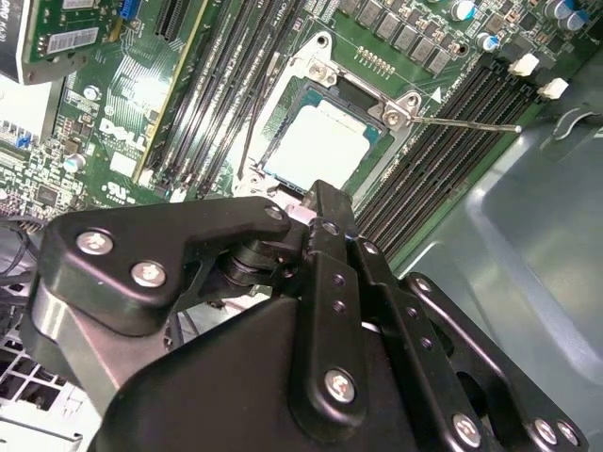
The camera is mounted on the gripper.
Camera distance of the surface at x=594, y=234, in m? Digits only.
0.148
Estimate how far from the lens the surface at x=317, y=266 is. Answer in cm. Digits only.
9.5
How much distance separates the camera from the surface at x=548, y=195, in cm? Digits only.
17.7
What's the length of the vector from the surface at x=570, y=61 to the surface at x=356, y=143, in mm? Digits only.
114
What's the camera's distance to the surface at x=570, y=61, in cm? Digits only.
18.7
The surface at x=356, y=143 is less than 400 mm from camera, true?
yes
